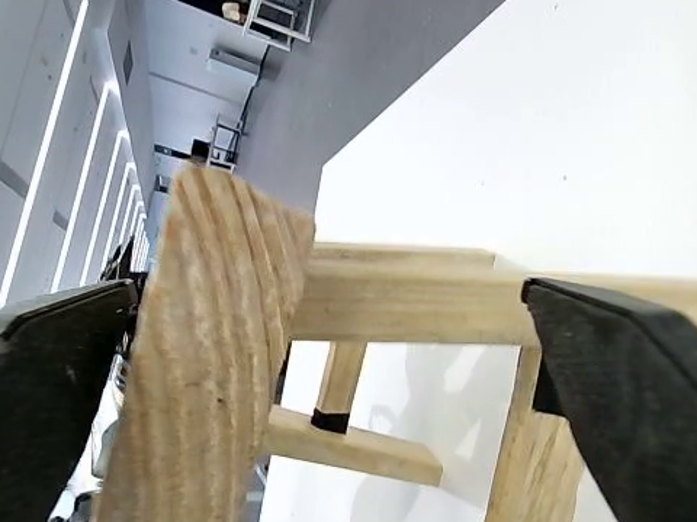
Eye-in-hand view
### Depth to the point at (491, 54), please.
42.7 cm

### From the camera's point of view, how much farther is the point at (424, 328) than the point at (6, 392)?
5.9 cm

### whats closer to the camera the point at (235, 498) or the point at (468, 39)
The point at (235, 498)

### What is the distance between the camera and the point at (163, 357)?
8.0 cm

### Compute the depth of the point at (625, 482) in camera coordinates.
6.7 cm

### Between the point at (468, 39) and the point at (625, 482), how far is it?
49.2 cm

